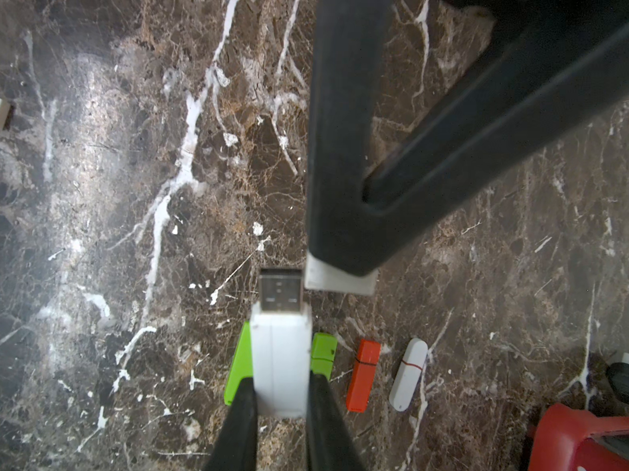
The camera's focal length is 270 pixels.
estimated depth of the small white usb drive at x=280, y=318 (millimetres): 78
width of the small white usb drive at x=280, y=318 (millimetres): 18
